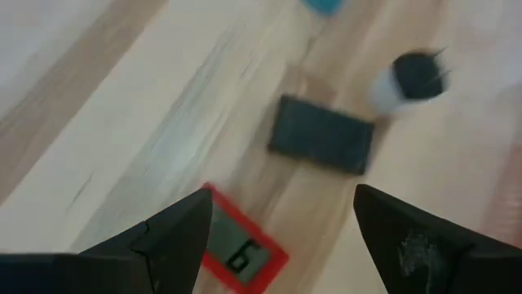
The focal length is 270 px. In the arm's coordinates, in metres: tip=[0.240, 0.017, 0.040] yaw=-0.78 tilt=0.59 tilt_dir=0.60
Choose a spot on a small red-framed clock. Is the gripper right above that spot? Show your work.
Small red-framed clock: pixel (241, 251)
Where the gripper would land: (269, 201)
Error right in the image ≈ -0.016 m
Error up in the image ≈ -0.028 m
Image right, in the arm's axes = (cos(yaw), sin(yaw)) = (cos(-0.78), sin(-0.78)) = (0.711, -0.703)
Image up, in the arm's axes = (-sin(yaw), cos(yaw)) = (0.703, 0.711)
Move = error right × image right + error up × image up = -0.016 × (0.711, -0.703) + (-0.028) × (0.703, 0.711) = (-0.031, -0.009) m
Goal = tip + move = (0.240, 0.017) + (-0.031, -0.009) = (0.209, 0.008) m
Length of the move = √((-0.031)² + (-0.009)²) = 0.032 m
Lined up (within 0.02 m)? 0.032 ≥ 0.02, so no
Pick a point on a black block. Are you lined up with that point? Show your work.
Black block: pixel (321, 143)
Where the gripper would land: (269, 201)
Error right in the image ≈ 0.030 m
Error up in the image ≈ 0.034 m
Image right, in the arm's axes = (cos(yaw), sin(yaw)) = (cos(-0.78), sin(-0.78)) = (0.711, -0.703)
Image up, in the arm's axes = (-sin(yaw), cos(yaw)) = (0.703, 0.711)
Move = error right × image right + error up × image up = 0.030 × (0.711, -0.703) + 0.034 × (0.703, 0.711) = (0.045, 0.003) m
Goal = tip + move = (0.240, 0.017) + (0.045, 0.003) = (0.285, 0.020) m
Length of the move = √(0.045² + 0.003²) = 0.045 m
Lined up (within 0.02 m)? 0.045 ≥ 0.02, so no
